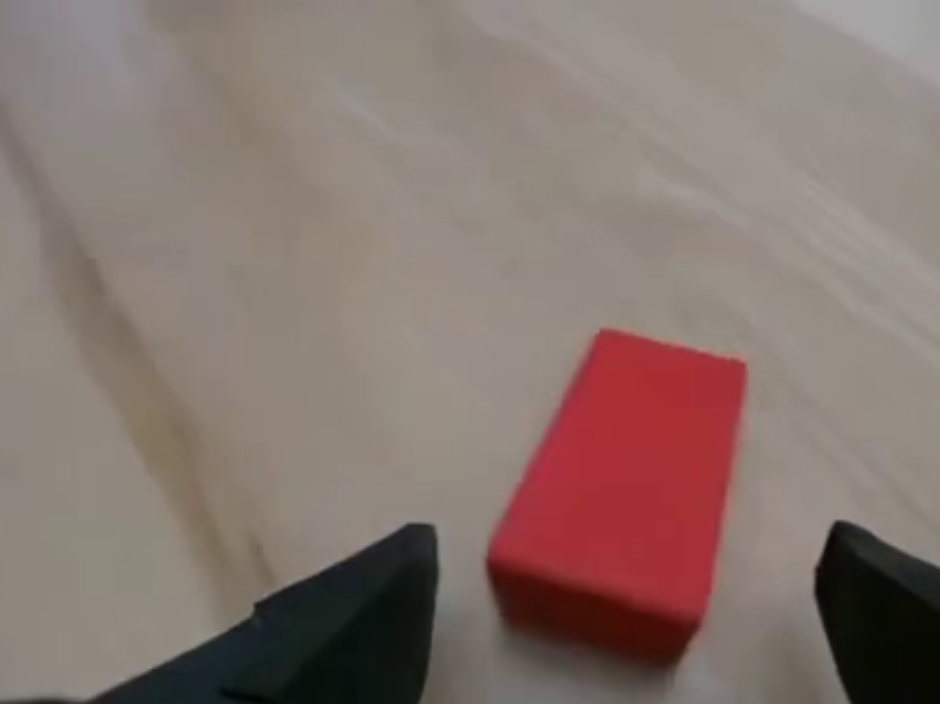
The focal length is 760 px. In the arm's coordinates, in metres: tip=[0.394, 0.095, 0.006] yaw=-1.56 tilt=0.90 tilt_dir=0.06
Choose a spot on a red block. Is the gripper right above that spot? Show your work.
Red block: pixel (619, 486)
Going straight down, the gripper lands at: (639, 549)
Gap right in the image ~ -0.003 m
Gap up in the image ~ 0.009 m
Image right, in the arm's axes = (cos(yaw), sin(yaw)) = (cos(-1.56), sin(-1.56)) = (0.011, -1.000)
Image up, in the arm's axes = (-sin(yaw), cos(yaw)) = (1.000, 0.011)
Move = gap right * image right + gap up * image up = -0.003 * (0.011, -1.000) + 0.009 * (1.000, 0.011) = (0.009, 0.003) m
New position = tip + move = (0.394, 0.095) + (0.009, 0.003) = (0.403, 0.098) m
Length of the move = sqrt(0.009**2 + 0.003**2) = 0.009 m
Lined up (within 0.02 m)? 0.009 < 0.02, so yes
